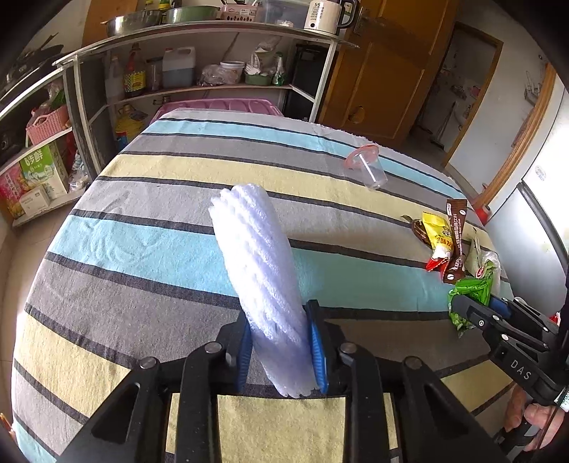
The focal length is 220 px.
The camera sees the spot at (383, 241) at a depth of 19 cm.
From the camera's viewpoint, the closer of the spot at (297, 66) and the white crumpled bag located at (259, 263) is the white crumpled bag located at (259, 263).
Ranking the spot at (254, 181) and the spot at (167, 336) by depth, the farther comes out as the spot at (254, 181).
